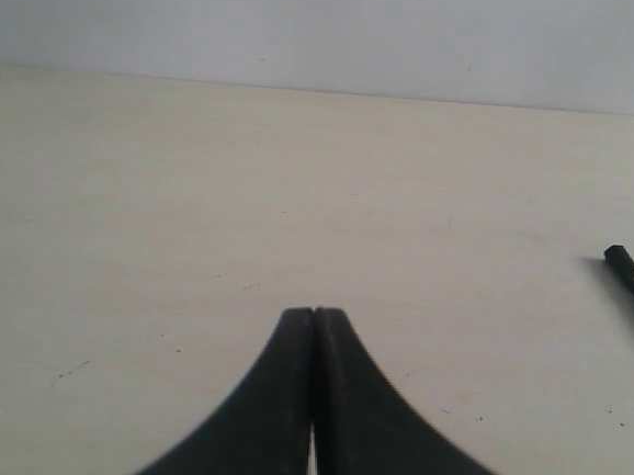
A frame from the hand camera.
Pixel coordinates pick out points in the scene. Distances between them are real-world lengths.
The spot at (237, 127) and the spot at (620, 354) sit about 393 mm from each other.
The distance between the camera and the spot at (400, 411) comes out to 79 mm.
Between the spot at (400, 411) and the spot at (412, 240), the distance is 360 mm.
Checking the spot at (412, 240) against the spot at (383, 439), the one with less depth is the spot at (383, 439).
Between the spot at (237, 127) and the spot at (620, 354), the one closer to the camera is the spot at (620, 354).
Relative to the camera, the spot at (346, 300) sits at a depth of 375 mm.
